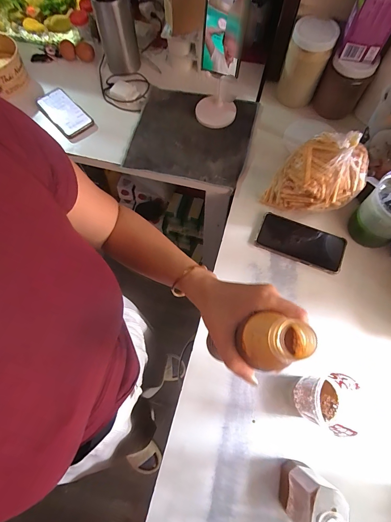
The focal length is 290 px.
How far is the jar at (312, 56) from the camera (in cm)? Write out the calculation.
Edges: (322, 19), (287, 107)
Physical size ≈ 21.2 cm
Size in the image = √((322 - 287)² + (107 - 19)²) = 95 px
Distance from the camera = focal length × physical size / size in the image = 290 × 21.2 / 95 = 64.7 cm
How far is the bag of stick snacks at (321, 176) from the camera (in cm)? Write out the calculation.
Edges: (268, 187), (364, 187)
Physical size ≈ 17.8 cm
Size in the image = 364 - 268 = 96 px
Distance from the camera = focal length × physical size / size in the image = 290 × 17.8 / 96 = 53.8 cm
